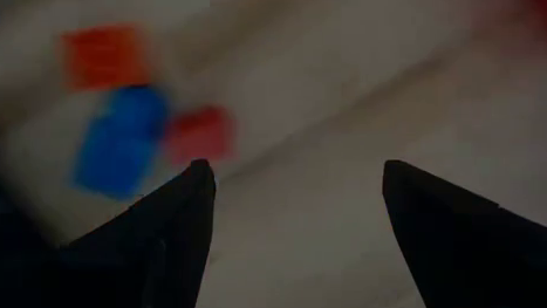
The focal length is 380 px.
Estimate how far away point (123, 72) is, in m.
0.201
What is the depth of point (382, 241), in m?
0.250
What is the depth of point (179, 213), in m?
0.070
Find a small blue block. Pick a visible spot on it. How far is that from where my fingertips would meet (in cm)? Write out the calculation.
Where the fingertips would meet: pixel (303, 175), depth ≈ 11.0 cm
Small blue block: pixel (127, 130), depth ≈ 19.5 cm
Forward = object depth − fingertip depth = 19.5 − 11.0 = 8.5 cm
Right of the fingertips ≈ -8.3 cm
Down from the fingertips ≈ -0.8 cm
Straight-line distance = √(forward² + right² + down²) = √(8.5² + (-8.3)² + (-0.8)²) = 11.9 cm
